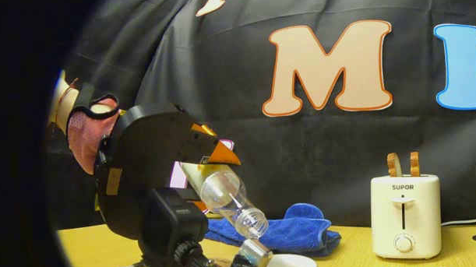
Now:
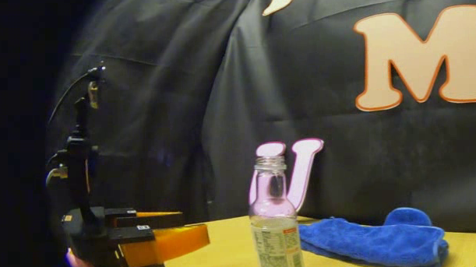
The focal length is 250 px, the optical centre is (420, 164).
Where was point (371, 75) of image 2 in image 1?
[278, 84]
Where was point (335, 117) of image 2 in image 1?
[244, 120]
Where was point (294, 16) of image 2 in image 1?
[222, 20]
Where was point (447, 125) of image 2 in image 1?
[341, 131]
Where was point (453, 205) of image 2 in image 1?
[349, 202]
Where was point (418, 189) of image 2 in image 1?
[317, 187]
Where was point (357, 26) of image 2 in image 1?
[271, 37]
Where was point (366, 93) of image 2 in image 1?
[271, 99]
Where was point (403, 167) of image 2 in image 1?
[302, 168]
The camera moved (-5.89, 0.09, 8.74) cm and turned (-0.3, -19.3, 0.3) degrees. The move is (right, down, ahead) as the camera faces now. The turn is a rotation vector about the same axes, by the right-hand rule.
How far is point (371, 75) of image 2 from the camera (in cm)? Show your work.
Match in image 1: (278, 84)
Lens distortion: too large to triangulate
Estimated depth ≈ 64.9 cm
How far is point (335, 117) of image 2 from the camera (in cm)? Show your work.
Match in image 1: (244, 120)
Lens distortion: too large to triangulate
Estimated depth ≈ 68.9 cm
